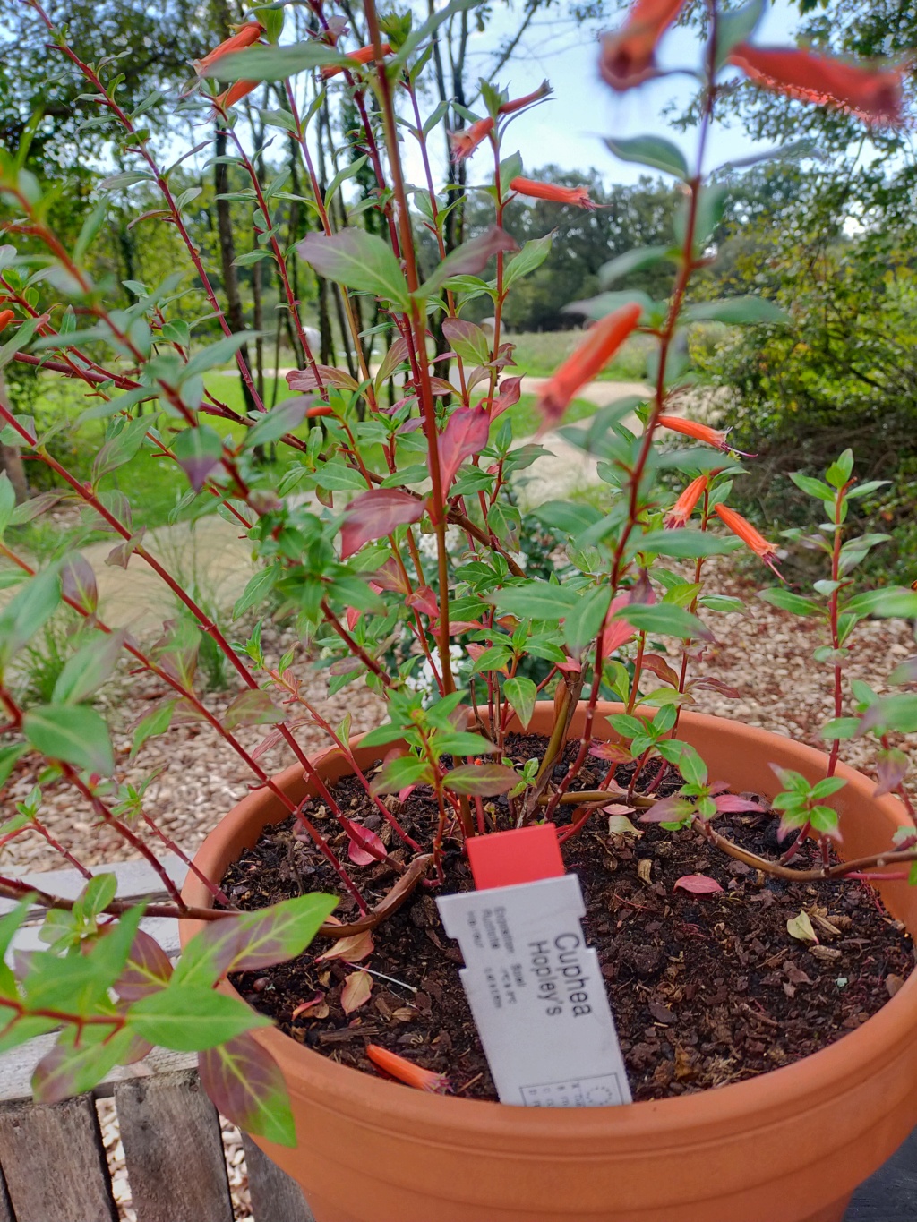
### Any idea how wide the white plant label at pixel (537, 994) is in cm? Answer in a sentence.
It's about 3.5 centimeters across.

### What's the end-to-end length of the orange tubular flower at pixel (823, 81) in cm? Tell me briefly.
About 3.4 centimeters, I think.

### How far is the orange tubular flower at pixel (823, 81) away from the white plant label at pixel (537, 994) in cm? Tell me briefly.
22.0 centimeters

